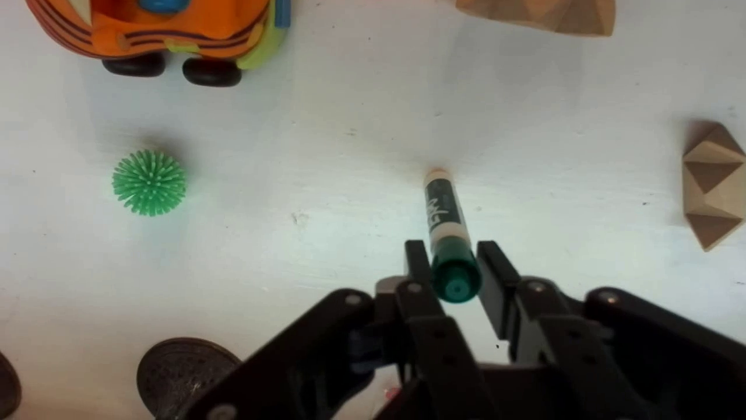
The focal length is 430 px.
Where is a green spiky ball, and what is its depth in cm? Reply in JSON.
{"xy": [148, 182], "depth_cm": 23.5}
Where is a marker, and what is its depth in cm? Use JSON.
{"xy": [457, 277], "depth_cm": 14.1}
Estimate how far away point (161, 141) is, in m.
0.258
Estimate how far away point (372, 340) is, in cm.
11.8
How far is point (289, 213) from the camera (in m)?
0.268
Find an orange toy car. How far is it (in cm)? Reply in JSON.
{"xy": [123, 32], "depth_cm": 18.6}
